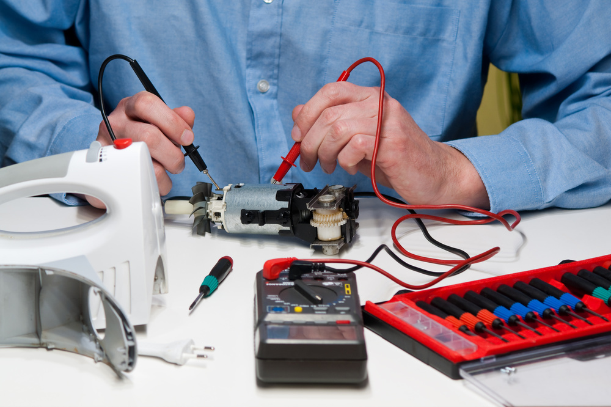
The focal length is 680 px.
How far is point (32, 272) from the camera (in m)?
0.454
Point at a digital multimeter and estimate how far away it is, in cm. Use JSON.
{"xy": [308, 329], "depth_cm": 43.3}
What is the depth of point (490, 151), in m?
0.668
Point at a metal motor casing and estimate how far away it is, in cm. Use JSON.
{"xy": [279, 211], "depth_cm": 59.1}
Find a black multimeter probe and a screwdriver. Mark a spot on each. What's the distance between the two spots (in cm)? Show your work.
Black multimeter probe: pixel (153, 90), depth: about 65.5 cm
Screwdriver: pixel (464, 317), depth: about 46.1 cm
Difference in the image plane: about 31.7 cm
Depth difference = 65.5 - 46.1 = 19.4 cm
Distance = sqrt(difference in the image plane^2 + depth difference^2) = sqrt(31.7^2 + 19.4^2) = 37.2 cm
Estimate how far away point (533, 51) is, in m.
0.799
